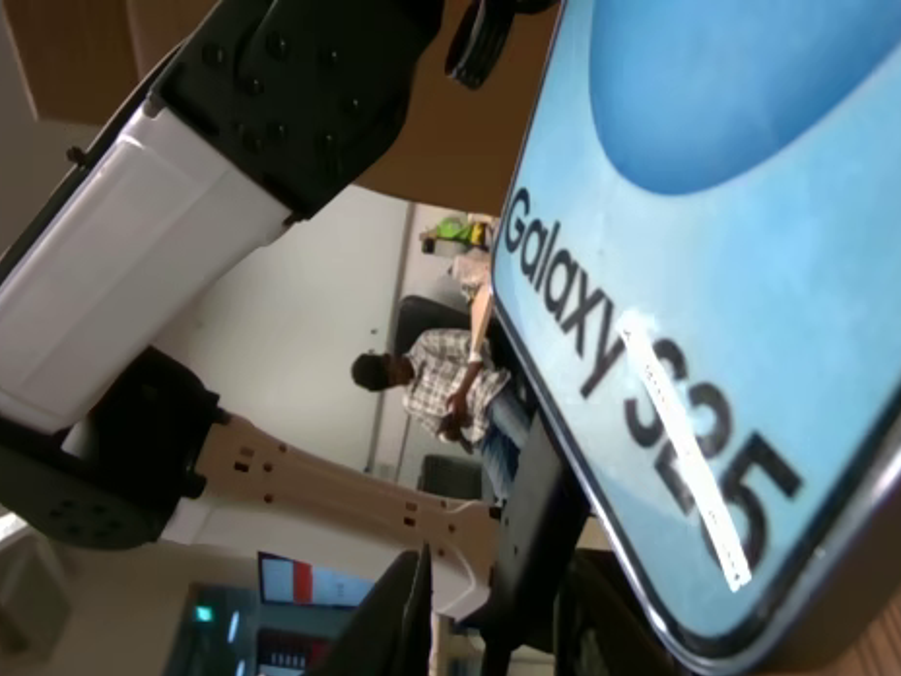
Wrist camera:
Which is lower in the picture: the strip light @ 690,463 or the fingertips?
The fingertips
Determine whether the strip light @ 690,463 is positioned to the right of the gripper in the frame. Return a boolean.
True
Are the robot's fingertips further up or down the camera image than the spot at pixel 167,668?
Up
